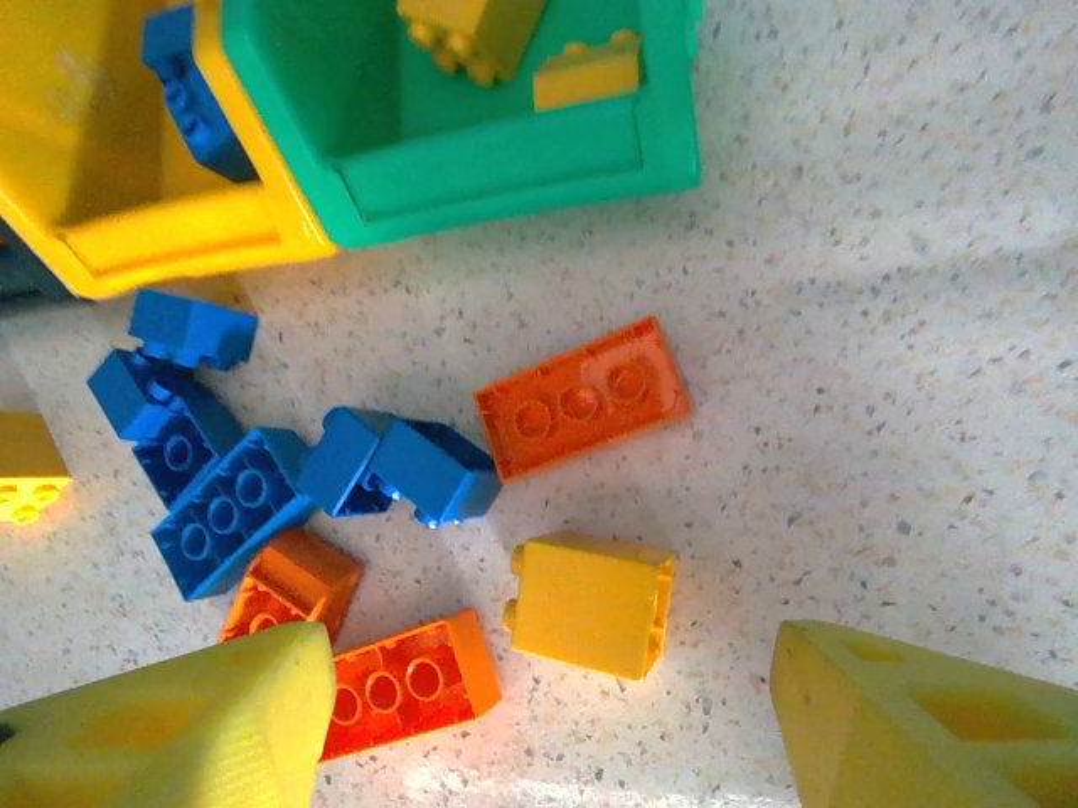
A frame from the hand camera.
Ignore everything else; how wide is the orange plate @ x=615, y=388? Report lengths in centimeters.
around 3.1 cm
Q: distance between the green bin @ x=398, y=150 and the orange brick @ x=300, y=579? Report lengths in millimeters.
around 145 mm
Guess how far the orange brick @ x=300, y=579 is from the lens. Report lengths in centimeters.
around 22.7 cm
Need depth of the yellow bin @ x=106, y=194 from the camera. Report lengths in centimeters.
around 26.2 cm
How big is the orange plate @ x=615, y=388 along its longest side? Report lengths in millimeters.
around 64 mm
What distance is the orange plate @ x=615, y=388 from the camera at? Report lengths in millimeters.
around 206 mm
